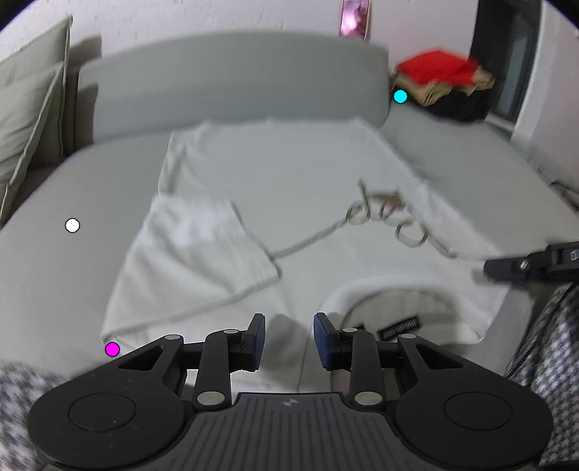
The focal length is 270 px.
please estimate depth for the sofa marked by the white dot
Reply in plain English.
It's 10.3 inches away.

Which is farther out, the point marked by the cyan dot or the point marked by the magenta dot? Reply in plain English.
The point marked by the cyan dot is farther.

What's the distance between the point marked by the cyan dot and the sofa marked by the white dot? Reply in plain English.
Best guess: 29.7 inches.

